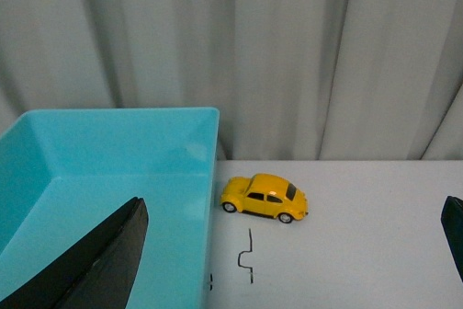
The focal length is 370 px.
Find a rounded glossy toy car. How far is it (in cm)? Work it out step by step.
Location: (265, 195)
Endpoints: (224, 188), (307, 204)
Size in the image = sqrt((307 - 224)^2 + (204 - 188)^2) = 85 px
True size ≈ 10.2 cm
Distance = focal length * true size / size in the image = 370 * 10.2 / 85 = 44.4 cm
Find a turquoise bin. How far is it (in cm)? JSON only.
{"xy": [61, 170], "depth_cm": 49.1}
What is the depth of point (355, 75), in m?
0.454
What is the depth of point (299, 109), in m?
0.489
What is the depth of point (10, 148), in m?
0.411
